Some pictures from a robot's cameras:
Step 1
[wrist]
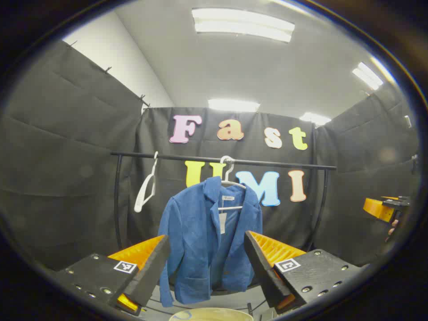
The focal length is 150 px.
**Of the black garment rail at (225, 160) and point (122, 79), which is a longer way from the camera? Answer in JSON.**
{"estimate": "point (122, 79)"}

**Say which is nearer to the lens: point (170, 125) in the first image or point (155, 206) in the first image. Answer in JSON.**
{"estimate": "point (155, 206) in the first image"}

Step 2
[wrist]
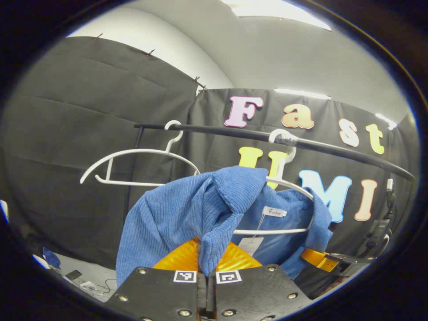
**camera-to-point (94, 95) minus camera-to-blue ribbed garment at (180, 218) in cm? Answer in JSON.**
{"estimate_cm": 40.6}

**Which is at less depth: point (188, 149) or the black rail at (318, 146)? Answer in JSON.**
{"estimate": "black rail at (318, 146)"}

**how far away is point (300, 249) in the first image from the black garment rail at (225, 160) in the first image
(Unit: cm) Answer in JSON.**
{"estimate_cm": 130.3}

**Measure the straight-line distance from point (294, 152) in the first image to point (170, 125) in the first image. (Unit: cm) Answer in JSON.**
{"estimate_cm": 123.0}

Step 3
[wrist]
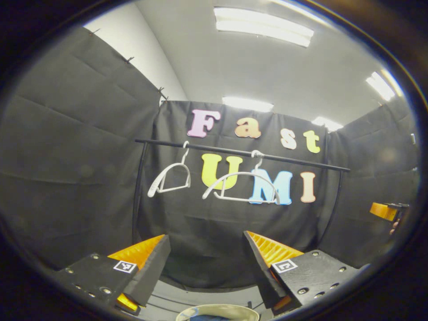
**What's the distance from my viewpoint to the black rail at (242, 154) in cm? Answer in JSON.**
{"estimate_cm": 51.9}

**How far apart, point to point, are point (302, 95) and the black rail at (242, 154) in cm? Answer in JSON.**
{"estimate_cm": 299.6}

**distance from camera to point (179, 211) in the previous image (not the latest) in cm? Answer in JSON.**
{"estimate_cm": 15.8}

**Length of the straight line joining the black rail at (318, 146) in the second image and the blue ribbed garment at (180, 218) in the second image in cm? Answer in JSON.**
{"estimate_cm": 24.7}

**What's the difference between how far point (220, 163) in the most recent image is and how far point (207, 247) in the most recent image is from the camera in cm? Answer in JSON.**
{"estimate_cm": 30.4}

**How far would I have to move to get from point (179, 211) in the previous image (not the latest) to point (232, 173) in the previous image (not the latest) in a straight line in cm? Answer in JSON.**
{"estimate_cm": 8.4}

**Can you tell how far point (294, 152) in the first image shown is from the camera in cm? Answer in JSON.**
{"estimate_cm": 119.8}

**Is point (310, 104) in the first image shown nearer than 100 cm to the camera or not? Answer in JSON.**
{"estimate": false}

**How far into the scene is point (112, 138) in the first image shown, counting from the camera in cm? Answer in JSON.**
{"estimate_cm": 92.2}

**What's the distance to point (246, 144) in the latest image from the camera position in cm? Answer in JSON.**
{"estimate_cm": 123.9}

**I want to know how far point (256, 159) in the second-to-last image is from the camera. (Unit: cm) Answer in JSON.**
{"estimate_cm": 90.2}

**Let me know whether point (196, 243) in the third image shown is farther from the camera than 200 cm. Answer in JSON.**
{"estimate": false}

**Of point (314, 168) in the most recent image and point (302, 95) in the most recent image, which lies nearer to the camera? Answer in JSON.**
{"estimate": "point (314, 168) in the most recent image"}

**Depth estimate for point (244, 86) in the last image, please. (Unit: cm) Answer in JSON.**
{"estimate_cm": 264.5}

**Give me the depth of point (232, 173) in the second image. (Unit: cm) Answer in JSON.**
{"estimate_cm": 17.2}

